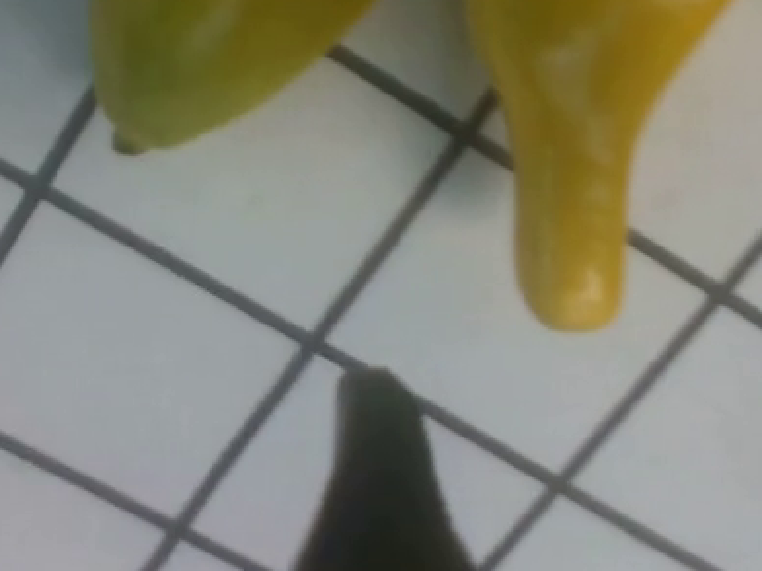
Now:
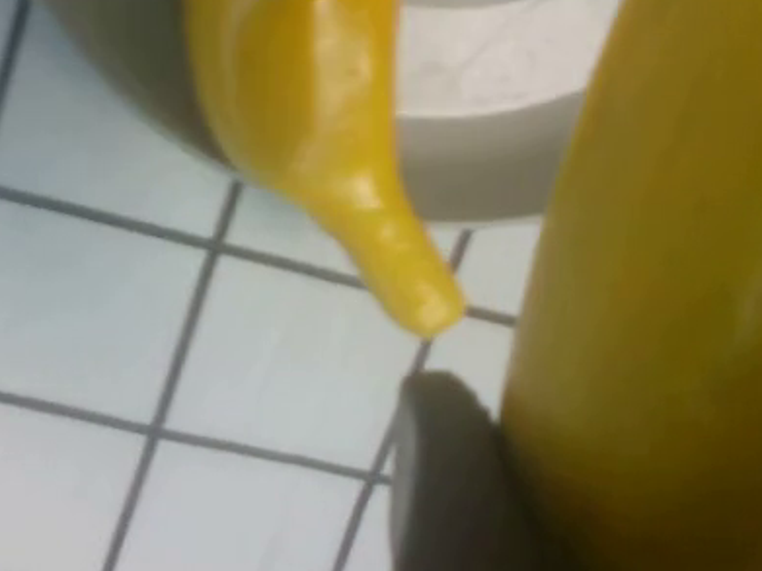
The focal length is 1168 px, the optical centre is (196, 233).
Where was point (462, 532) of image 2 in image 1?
on the gripper
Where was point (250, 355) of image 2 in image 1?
out of view
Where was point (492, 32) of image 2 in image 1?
out of view
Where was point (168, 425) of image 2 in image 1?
out of view
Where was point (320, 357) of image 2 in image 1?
out of view
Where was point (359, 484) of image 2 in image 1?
out of view
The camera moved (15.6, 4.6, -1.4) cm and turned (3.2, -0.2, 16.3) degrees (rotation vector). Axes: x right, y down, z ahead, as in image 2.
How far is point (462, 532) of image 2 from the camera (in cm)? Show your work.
In image 1: it moves with the camera, so can't triangulate
Depth ~ 8.9 cm
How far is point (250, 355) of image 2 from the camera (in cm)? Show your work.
In image 1: out of view, so can't triangulate
Depth ~ 22.7 cm
